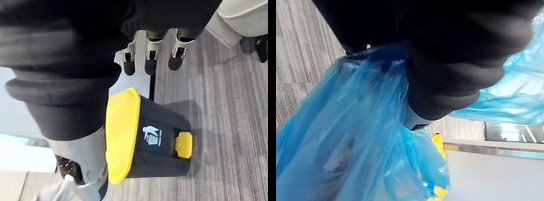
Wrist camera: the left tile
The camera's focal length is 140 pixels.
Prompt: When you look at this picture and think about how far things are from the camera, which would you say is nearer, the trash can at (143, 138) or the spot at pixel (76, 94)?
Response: The spot at pixel (76, 94).

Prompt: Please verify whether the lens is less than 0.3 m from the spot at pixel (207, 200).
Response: No.

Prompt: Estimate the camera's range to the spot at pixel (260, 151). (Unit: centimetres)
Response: 49.4 cm.

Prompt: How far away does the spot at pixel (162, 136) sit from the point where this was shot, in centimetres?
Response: 58.4 cm.

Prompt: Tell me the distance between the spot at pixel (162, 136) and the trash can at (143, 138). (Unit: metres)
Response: 0.109 m.

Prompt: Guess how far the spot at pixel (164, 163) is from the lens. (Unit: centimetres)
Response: 56.2 cm.

